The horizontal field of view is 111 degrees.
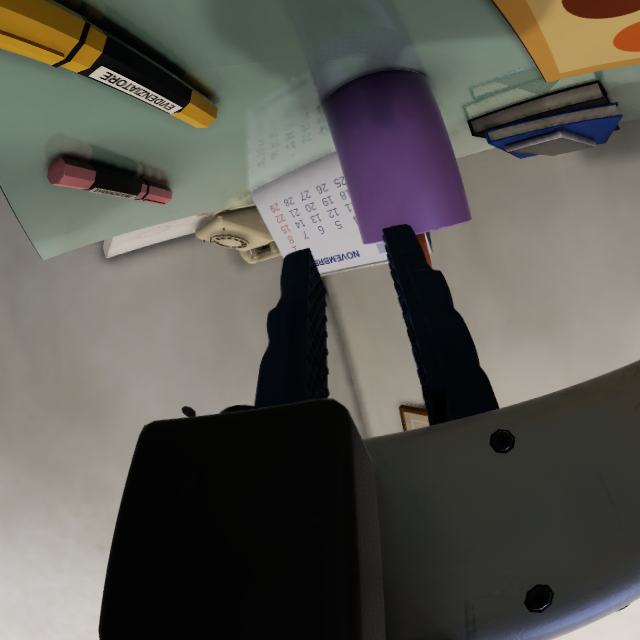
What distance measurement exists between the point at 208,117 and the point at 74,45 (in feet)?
0.294

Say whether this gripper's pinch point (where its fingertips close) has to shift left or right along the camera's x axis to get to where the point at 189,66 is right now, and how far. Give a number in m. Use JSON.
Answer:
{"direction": "left", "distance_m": 0.055}

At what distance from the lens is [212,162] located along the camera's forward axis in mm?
242

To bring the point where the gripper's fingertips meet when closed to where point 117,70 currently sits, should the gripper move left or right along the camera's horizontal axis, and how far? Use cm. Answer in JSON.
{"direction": "left", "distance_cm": 6.5}

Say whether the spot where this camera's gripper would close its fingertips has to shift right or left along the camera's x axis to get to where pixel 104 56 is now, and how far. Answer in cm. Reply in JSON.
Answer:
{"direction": "left", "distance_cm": 6.5}

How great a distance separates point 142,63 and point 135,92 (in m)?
0.012

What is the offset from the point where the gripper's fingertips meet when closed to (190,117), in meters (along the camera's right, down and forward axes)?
(-0.060, -0.072, -0.010)

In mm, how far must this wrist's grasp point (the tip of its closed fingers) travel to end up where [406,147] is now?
92

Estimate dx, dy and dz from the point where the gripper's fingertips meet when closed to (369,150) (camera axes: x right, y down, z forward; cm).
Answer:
(2.8, -7.5, 3.4)

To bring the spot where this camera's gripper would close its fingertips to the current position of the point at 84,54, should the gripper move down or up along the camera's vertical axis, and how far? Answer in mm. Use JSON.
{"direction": "up", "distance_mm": 55}

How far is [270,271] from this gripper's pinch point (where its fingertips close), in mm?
822

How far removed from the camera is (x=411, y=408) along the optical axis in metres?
0.970

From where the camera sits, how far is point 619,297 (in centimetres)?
45.7

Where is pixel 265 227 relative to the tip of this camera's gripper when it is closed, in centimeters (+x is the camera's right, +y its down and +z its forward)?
(-11.3, -17.0, 52.6)

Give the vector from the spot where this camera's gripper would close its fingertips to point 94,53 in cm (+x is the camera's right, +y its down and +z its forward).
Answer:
(-6.6, -5.7, -7.7)

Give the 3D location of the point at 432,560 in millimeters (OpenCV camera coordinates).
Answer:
(16, 33, 36)

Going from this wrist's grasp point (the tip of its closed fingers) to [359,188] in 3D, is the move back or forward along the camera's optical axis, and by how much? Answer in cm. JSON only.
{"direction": "forward", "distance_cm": 5.1}

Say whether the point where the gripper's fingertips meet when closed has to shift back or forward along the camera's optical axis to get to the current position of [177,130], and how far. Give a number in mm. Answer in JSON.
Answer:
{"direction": "forward", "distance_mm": 26}

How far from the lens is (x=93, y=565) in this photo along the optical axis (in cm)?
54.8
